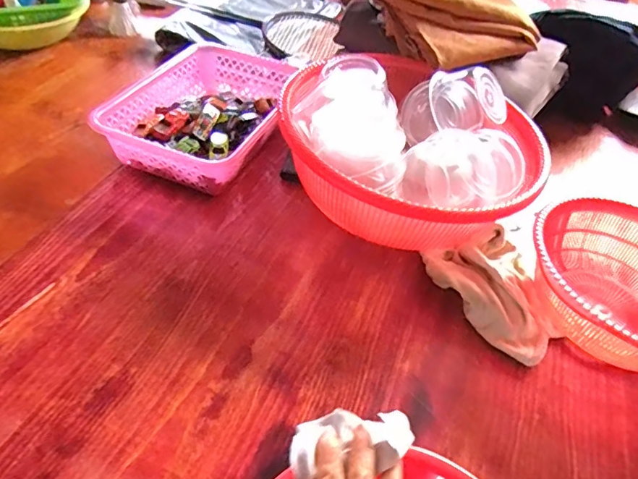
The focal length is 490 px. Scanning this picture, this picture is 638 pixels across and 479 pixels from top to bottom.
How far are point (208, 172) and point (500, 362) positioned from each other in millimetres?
421

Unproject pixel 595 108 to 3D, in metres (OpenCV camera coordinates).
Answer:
(0.531, -0.251, 0.950)

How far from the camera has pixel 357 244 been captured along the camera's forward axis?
0.649 metres

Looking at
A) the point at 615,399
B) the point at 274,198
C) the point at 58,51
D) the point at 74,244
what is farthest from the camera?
the point at 58,51

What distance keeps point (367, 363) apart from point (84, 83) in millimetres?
709

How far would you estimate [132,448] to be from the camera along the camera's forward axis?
0.440 meters

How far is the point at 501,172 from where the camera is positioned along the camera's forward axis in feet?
2.021

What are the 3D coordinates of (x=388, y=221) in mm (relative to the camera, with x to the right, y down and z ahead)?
(86, -23, 612)

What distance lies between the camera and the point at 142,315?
21.22 inches

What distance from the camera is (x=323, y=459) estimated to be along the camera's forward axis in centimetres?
39.8

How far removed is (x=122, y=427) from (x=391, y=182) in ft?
1.276

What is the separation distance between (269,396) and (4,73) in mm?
756

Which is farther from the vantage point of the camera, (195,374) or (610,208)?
(610,208)

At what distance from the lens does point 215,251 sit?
615 millimetres

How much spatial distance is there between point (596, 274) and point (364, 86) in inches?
15.34

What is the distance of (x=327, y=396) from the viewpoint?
0.493 metres

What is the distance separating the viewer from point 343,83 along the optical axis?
0.648 meters

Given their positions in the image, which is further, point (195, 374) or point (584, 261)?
point (584, 261)

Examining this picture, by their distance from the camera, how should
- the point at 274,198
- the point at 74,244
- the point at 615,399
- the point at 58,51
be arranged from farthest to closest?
the point at 58,51, the point at 274,198, the point at 74,244, the point at 615,399

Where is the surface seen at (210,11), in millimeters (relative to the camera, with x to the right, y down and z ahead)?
(-231, -483, 1052)

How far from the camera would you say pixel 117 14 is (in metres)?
1.015

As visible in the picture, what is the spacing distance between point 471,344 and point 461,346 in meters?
0.013

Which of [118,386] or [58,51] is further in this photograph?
[58,51]
